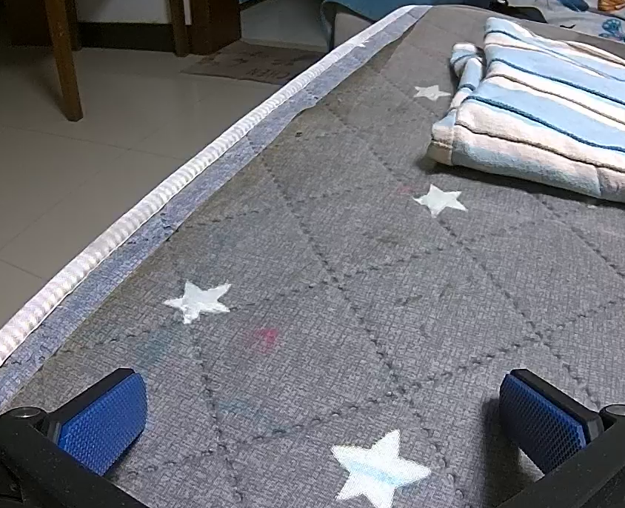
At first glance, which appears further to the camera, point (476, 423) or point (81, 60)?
point (81, 60)

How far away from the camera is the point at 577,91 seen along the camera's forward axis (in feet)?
0.91

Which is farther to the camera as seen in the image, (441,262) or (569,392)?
(441,262)

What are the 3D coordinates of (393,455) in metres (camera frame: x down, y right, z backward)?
(0.052, 0.021, -0.137)

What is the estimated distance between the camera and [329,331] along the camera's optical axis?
0.17 meters

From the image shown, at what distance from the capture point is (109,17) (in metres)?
2.46

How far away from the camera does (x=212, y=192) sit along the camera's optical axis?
0.24m

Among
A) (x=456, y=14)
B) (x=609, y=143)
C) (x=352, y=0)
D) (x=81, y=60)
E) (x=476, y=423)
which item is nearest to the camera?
(x=476, y=423)

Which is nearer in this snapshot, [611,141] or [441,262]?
[441,262]

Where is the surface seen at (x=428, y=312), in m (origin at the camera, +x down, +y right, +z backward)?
(0.019, 0.038, -0.180)

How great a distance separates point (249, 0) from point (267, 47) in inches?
30.30

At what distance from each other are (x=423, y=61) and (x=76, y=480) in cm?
37.6

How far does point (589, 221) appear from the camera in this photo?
0.22 metres

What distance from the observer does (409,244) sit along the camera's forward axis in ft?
0.69

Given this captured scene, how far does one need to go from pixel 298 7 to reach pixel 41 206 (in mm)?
2090

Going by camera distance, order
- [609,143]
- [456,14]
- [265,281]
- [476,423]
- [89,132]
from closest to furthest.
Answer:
[476,423] → [265,281] → [609,143] → [456,14] → [89,132]

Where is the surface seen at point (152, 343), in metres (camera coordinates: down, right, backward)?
(0.028, -0.051, -0.171)

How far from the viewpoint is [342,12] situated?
1190mm

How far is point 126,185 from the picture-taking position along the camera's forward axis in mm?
1484

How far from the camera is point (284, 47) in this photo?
7.807 feet

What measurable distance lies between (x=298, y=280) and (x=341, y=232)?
0.105 feet

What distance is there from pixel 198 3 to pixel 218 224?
233.2 cm

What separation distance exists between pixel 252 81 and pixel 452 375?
2.05 meters
